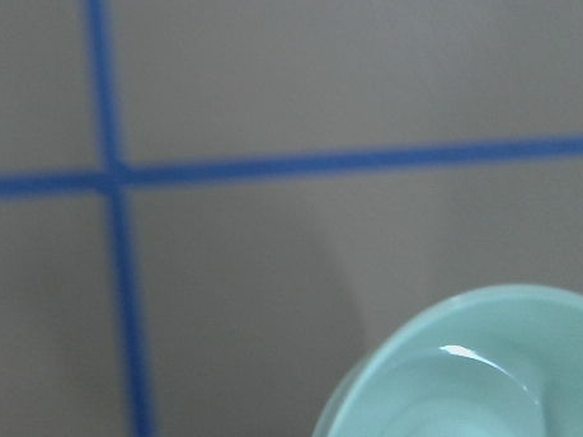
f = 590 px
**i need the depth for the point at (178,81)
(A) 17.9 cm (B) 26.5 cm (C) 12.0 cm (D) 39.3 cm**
B

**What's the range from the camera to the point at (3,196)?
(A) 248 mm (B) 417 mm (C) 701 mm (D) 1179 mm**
A

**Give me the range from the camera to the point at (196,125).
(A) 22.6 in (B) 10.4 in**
B

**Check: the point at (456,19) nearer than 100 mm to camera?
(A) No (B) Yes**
A

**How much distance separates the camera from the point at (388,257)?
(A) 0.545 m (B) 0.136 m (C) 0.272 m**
C

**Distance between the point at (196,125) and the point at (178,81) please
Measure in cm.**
2.1 cm

